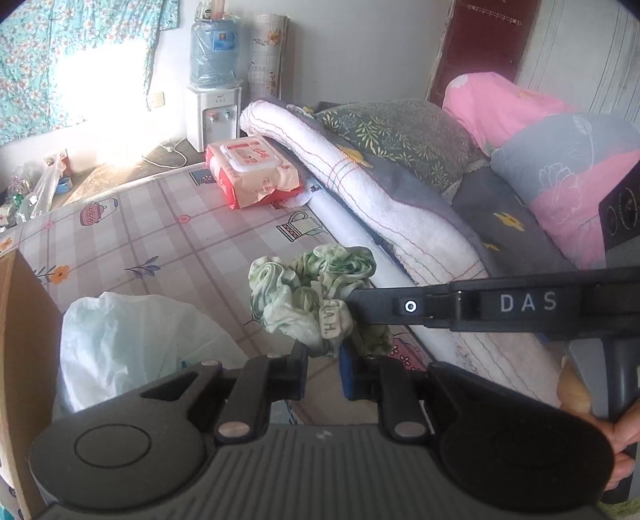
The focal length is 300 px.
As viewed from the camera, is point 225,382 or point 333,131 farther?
point 333,131

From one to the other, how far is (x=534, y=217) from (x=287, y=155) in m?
0.554

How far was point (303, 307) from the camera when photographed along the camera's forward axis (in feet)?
0.507

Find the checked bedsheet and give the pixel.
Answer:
[167,248]

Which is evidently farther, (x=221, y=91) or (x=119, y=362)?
(x=221, y=91)

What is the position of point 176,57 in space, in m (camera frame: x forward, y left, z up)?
(1.158, 0.803, 1.173)

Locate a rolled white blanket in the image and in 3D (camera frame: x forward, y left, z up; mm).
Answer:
(360, 192), at (393, -49, 109)

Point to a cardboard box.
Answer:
(21,360)

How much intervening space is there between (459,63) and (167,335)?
284.6cm

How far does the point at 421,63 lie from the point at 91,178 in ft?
8.602

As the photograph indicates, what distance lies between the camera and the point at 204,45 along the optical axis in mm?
1054

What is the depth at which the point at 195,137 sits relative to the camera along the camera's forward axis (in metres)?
1.431

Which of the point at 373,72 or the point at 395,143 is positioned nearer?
the point at 395,143

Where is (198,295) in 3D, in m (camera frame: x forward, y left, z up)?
(0.324, 0.145, -0.026)

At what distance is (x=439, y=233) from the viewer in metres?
0.352

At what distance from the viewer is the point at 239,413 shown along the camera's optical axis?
0.218ft

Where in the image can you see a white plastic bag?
[131, 340]

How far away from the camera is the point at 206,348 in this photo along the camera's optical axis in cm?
20.9

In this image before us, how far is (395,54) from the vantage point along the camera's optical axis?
6.030 ft

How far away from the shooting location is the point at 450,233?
1.134 feet

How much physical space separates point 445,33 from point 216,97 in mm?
2085
